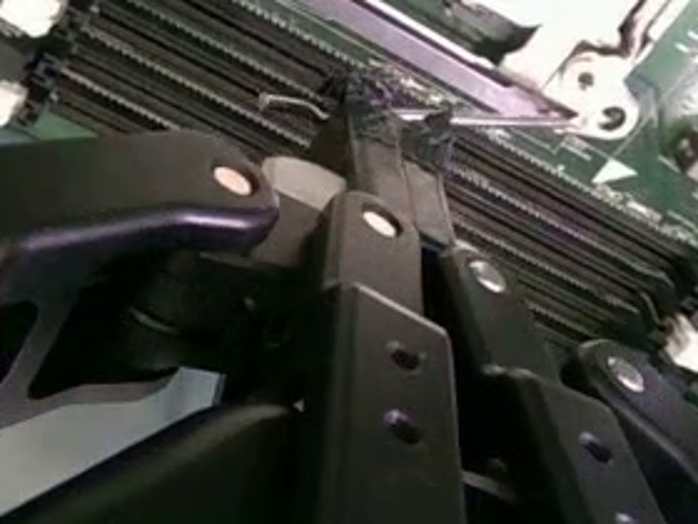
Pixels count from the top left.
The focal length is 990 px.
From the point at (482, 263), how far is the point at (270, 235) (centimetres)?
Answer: 2.9 cm
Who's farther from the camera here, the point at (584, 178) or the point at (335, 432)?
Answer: the point at (584, 178)
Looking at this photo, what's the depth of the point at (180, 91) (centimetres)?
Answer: 18.9 cm
